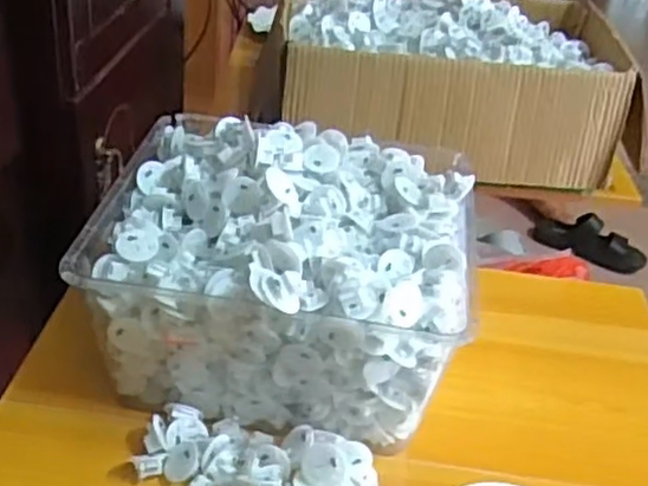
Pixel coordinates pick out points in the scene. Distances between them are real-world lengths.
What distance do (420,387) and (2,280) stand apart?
0.41 meters

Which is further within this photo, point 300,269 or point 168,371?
point 168,371

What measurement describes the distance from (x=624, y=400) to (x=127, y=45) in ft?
1.97

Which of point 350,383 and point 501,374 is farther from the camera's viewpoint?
point 501,374

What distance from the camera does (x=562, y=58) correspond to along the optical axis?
0.99 meters

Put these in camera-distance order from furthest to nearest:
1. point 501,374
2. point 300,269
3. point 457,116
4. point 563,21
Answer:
1. point 563,21
2. point 457,116
3. point 501,374
4. point 300,269

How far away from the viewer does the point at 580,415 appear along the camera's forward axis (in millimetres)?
700

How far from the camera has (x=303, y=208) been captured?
0.66 metres

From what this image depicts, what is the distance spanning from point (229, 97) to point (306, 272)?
0.69m

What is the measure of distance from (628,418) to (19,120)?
597mm

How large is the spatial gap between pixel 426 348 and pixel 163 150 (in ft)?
1.05

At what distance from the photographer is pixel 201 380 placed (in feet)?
2.01

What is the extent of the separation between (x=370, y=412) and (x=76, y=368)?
26.1cm

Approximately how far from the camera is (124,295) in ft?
1.96

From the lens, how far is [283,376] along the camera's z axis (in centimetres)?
59.7

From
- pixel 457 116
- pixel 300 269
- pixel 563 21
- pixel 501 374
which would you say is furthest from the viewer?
pixel 563 21

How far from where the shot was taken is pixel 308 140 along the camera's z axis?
0.72m

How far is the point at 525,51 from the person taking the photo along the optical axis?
0.94 metres

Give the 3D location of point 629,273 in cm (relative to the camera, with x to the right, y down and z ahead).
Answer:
(63.5, 6.5, 165.6)

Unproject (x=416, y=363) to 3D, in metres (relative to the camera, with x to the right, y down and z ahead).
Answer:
(0.069, 0.091, 0.587)

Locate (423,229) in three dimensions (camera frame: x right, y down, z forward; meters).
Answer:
(0.084, -0.011, 0.663)

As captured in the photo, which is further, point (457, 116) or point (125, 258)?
point (457, 116)

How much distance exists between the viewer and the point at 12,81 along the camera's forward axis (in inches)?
26.06
